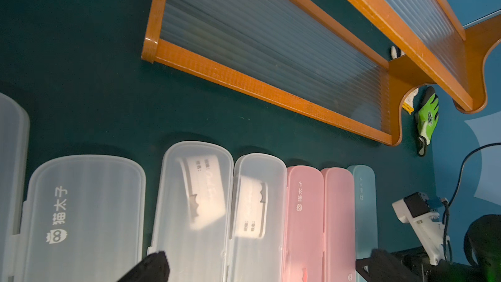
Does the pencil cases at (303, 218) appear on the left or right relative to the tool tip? right
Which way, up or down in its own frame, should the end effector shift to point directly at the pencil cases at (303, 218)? down
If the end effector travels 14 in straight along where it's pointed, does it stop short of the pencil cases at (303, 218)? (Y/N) N
